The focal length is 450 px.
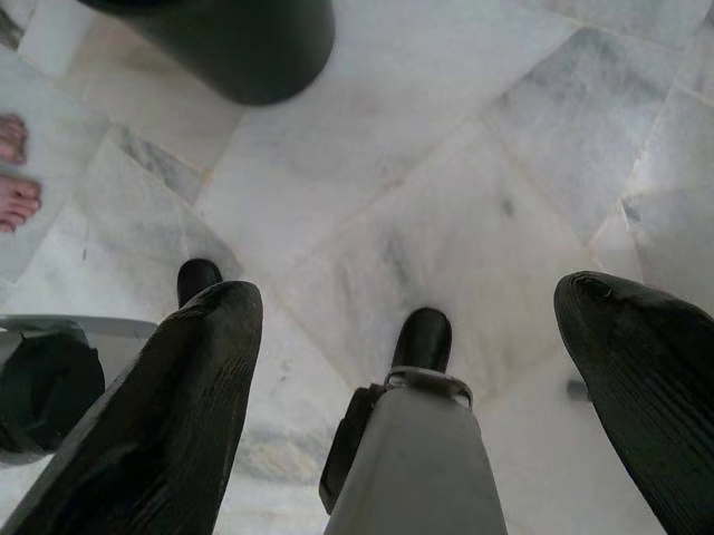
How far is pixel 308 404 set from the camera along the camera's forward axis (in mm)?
668

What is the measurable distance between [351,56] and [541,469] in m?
0.650

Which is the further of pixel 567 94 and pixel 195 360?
pixel 567 94

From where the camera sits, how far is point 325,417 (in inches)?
26.20

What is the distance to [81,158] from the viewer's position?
71.6cm

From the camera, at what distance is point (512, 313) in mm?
633

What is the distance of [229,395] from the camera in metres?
0.079

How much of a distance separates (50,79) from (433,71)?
60.5cm

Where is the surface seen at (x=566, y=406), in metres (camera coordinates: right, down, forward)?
(0.293, 0.203, 0.624)

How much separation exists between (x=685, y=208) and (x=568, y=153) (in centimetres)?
17.3

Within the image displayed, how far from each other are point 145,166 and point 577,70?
0.649 m

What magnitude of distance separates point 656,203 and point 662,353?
66.8cm

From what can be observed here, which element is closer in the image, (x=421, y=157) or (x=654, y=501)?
(x=654, y=501)

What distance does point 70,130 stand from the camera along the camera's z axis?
719mm

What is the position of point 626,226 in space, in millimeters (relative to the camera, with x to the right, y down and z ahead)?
(374, -46, 620)

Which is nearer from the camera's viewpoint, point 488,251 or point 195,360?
point 195,360

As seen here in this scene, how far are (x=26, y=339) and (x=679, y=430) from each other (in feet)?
1.176

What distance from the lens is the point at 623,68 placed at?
0.618 metres

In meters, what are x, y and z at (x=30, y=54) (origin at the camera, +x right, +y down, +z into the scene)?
(-0.523, -0.332, 0.729)

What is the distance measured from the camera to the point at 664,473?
68 millimetres

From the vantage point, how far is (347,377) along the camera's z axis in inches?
26.05
